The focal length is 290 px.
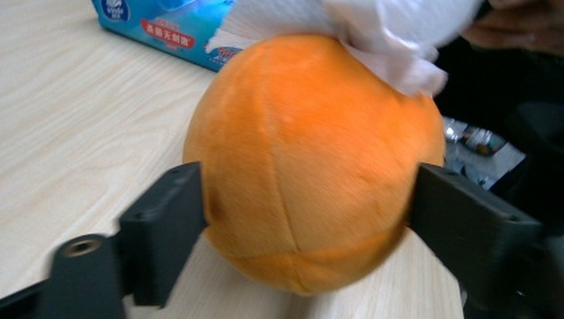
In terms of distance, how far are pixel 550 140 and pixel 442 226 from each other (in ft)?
0.93

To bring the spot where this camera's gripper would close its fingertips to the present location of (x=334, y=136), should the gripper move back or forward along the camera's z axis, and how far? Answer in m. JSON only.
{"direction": "back", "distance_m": 0.034}

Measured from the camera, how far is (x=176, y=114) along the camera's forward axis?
24.3cm

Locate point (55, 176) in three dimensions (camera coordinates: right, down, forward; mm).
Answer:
(-143, 10, 180)

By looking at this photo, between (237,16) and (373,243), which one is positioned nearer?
(373,243)

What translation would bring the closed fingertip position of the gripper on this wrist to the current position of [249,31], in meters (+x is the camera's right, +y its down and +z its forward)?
(-0.024, -0.065, 0.014)

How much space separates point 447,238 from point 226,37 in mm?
120

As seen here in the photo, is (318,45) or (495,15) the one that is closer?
(318,45)

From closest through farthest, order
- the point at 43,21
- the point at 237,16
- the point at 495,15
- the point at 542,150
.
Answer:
the point at 237,16 < the point at 495,15 < the point at 542,150 < the point at 43,21

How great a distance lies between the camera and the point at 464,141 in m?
1.49

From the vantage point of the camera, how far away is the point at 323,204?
9.2cm

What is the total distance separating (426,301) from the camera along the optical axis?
170 millimetres

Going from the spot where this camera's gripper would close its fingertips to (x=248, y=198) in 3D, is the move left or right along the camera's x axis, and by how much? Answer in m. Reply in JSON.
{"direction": "left", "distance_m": 0.019}

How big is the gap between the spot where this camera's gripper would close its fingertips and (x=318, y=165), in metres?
0.03

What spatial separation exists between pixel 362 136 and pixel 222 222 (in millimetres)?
53

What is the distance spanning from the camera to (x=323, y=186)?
0.09 meters

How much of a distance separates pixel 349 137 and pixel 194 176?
0.05 metres

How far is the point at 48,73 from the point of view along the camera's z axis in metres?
0.25

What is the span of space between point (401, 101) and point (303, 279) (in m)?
0.07

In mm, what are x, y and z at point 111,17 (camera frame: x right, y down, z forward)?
(-178, -148, 299)

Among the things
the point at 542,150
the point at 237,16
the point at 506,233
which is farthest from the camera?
the point at 542,150

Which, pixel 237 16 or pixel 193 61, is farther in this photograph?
pixel 193 61

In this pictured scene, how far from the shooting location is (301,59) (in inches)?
4.02

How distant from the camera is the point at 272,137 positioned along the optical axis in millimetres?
79

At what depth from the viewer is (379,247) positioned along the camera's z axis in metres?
0.09

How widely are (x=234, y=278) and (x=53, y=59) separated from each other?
266mm

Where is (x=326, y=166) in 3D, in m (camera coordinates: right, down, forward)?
(0.012, 0.002, 0.080)
